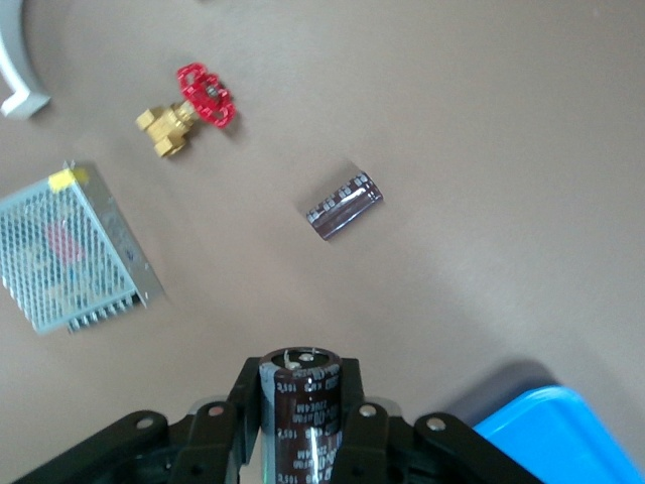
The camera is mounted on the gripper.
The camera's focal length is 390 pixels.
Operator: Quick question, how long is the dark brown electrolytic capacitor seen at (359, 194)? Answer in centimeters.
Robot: 6.0 cm
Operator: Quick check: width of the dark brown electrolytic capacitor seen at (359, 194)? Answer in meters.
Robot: 0.027 m
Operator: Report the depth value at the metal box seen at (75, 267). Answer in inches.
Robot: 12.9 in
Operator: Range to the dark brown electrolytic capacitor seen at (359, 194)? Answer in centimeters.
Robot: 31.6 cm
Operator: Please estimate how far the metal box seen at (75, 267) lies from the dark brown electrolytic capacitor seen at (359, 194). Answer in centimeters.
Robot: 24.7 cm
